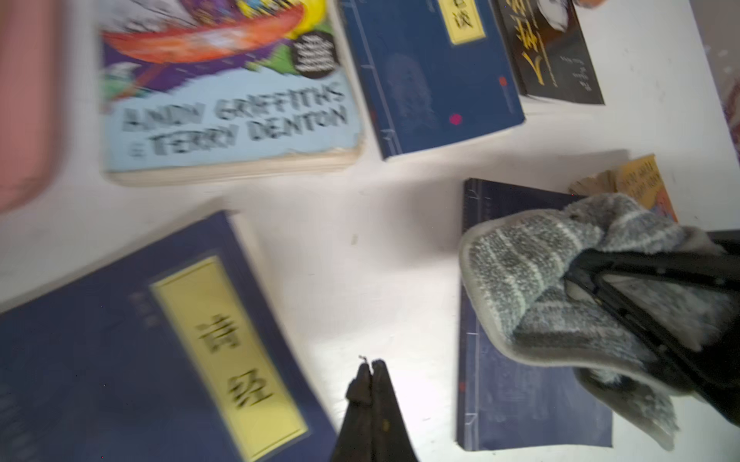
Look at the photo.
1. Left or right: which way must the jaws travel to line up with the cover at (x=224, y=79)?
Left
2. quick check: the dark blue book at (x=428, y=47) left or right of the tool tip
Right
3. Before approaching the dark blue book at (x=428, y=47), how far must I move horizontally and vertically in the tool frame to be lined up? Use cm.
Right: 5.0 centimetres, up: 11.7 centimetres
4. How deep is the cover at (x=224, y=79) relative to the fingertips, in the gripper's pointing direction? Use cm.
12.1 centimetres
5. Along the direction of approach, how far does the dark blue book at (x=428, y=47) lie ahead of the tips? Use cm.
19.6 centimetres
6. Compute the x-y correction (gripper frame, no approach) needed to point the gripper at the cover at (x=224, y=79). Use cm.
Left: 9.0 centimetres, up: 9.3 centimetres
